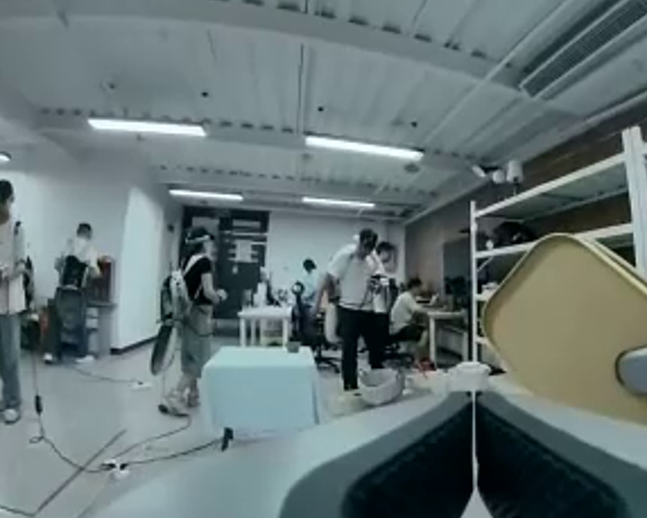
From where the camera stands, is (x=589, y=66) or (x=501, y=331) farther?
(x=589, y=66)

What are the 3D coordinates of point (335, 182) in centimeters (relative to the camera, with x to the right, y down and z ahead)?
(17.5, -130.1, 589.6)

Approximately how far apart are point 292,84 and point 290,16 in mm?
1037

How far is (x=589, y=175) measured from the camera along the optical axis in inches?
66.77

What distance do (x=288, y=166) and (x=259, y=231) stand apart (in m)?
1.353

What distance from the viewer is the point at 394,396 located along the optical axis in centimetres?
255.6

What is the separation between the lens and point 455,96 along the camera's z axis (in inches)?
112.75

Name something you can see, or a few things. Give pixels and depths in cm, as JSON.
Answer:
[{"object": "container", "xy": [575, 333], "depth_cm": 18.3}]

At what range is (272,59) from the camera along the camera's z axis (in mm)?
2792

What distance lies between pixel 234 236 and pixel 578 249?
6.337 meters

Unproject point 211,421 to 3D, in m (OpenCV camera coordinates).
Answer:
(-0.674, 0.907, 1.991)

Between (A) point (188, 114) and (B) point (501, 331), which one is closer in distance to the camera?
(B) point (501, 331)

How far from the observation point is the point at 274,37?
2181 mm

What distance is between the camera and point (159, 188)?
6.289 m

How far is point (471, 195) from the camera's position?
458.9 centimetres

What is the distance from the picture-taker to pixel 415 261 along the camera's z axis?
644.4cm

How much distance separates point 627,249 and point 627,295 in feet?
8.900

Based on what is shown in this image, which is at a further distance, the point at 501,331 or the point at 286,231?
the point at 286,231
